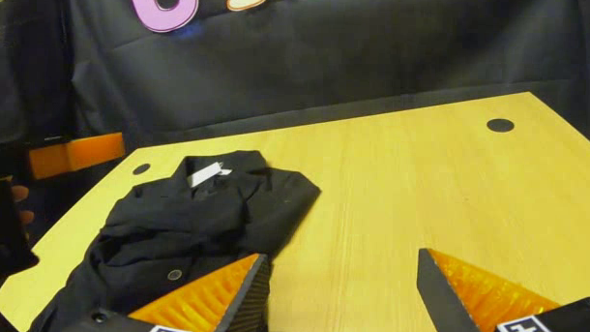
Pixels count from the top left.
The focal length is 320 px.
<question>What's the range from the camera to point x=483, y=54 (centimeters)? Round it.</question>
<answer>73</answer>
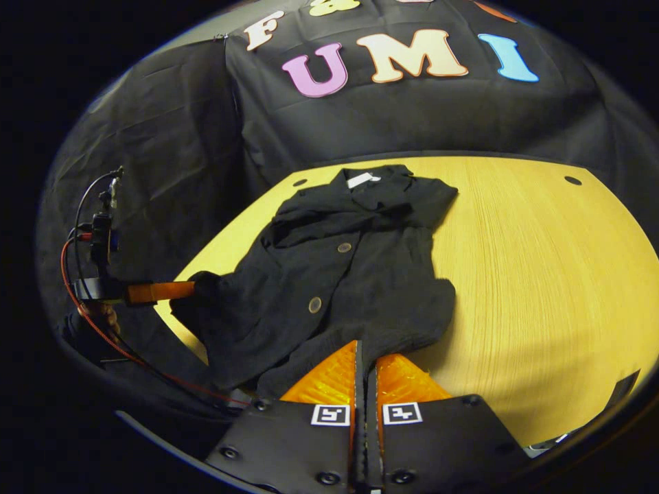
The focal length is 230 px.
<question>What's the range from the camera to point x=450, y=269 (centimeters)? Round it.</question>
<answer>25</answer>
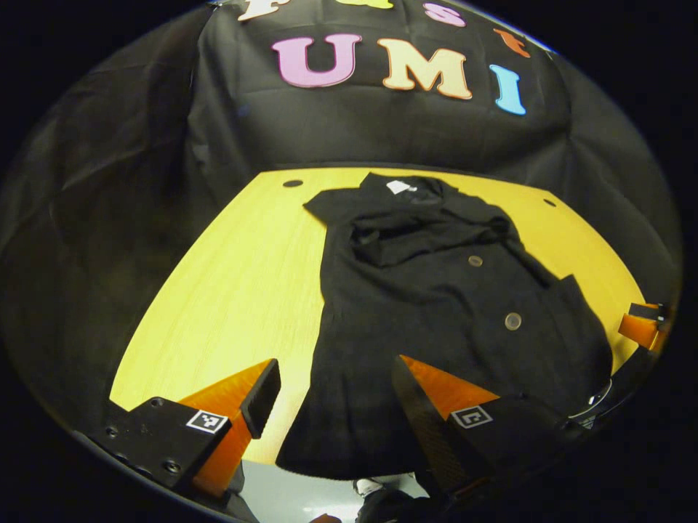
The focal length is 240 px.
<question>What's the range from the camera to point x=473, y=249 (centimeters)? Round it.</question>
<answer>30</answer>
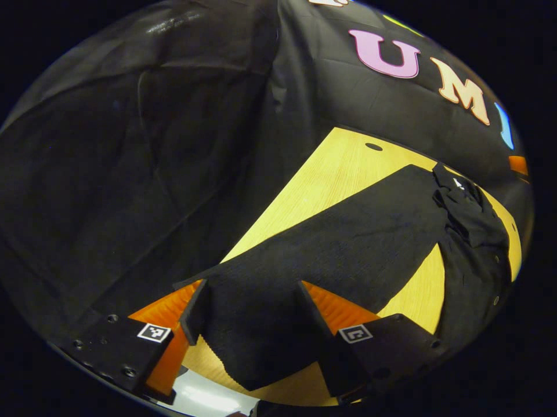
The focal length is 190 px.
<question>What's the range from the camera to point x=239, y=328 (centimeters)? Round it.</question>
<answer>10</answer>
